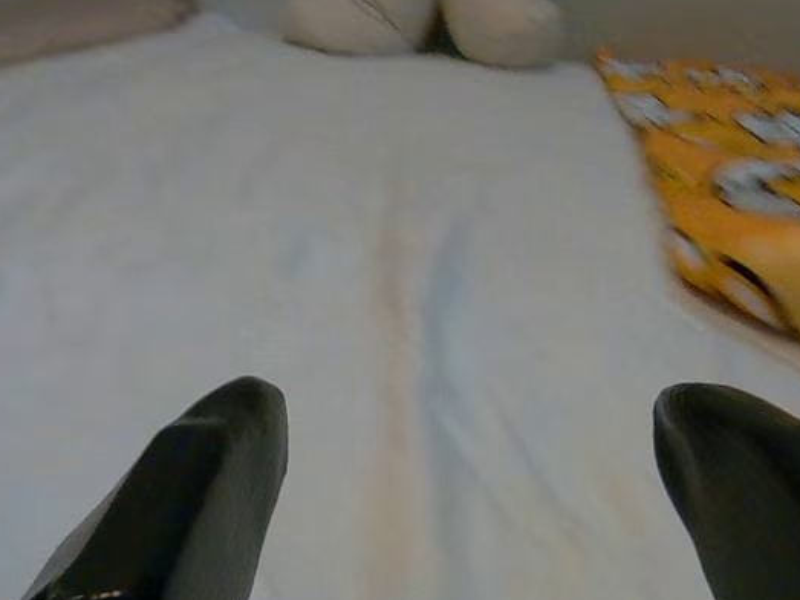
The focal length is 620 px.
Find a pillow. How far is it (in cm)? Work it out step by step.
Pixel: (505, 26)
Opposite edges: (448, 26), (562, 26)
Size in the image = 562 − 448 = 114 px
True size ≈ 18.2 cm
Depth = focal length × true size ÷ size in the image = 620 × 18.2 ÷ 114 = 99.0 cm
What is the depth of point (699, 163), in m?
0.628
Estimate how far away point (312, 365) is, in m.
0.327
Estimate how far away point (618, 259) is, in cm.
45.7
